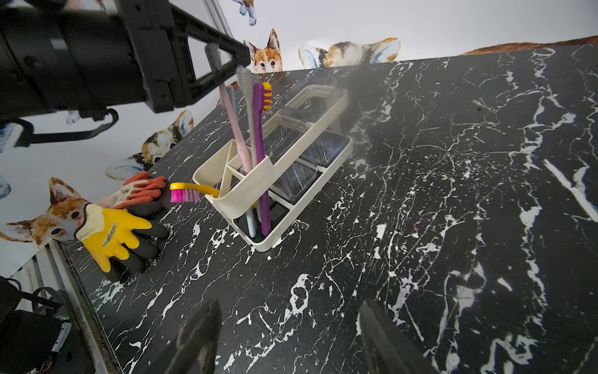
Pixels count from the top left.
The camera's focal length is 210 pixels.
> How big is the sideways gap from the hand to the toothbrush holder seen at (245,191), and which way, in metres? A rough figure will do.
Maybe 0.05 metres left.
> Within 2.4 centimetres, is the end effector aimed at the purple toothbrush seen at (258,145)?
no
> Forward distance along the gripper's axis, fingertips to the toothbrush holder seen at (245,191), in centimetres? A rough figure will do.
About 14 centimetres, forward only.
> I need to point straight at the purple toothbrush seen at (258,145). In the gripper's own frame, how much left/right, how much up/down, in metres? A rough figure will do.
It's 0.03 metres left and 0.03 metres up.
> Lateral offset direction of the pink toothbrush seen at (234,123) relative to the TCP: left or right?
Left, as far as I can tell.
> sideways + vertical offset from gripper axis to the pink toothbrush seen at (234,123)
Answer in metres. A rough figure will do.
It's 0.06 metres left and 0.05 metres up.
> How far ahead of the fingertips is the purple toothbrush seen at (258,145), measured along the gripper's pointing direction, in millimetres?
154 millimetres forward.
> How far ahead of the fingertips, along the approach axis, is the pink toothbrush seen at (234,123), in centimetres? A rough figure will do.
16 centimetres from the fingertips.
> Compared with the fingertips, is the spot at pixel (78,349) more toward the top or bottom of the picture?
The spot at pixel (78,349) is closer to the bottom edge than the fingertips.
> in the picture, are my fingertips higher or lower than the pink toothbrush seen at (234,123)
The fingertips are lower in the picture.
